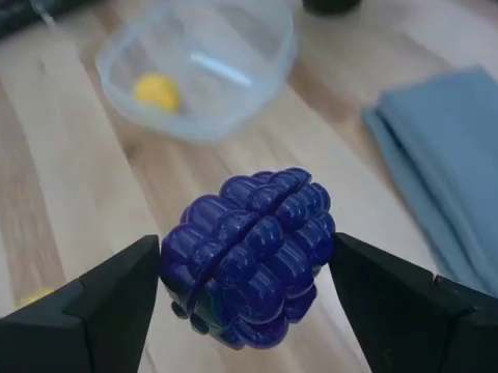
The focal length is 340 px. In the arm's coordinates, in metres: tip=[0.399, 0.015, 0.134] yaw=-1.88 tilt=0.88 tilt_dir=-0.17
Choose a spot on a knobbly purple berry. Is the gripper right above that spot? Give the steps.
Knobbly purple berry: at (249, 257)
Spot straight below the gripper: (246, 245)
Offset right in the picture ≈ 0.001 m
Offset up in the picture ≈ -0.008 m
Picture right, in the arm's axes = (cos(yaw), sin(yaw)) = (cos(-1.88), sin(-1.88)) = (-0.304, -0.953)
Picture up, in the arm's axes = (-sin(yaw), cos(yaw)) = (0.953, -0.304)
Move = offset right * picture right + offset up * picture up = 0.001 * (-0.304, -0.953) + (-0.008) * (0.953, -0.304) = (-0.008, 0.001) m
Goal = tip + move = (0.399, 0.015) + (-0.008, 0.001) = (0.391, 0.016) m
Length of the move = sqrt((-0.008)^2 + 0.001^2) = 0.008 m
Lined up (within 0.02 m)? 0.008 < 0.02, so yes
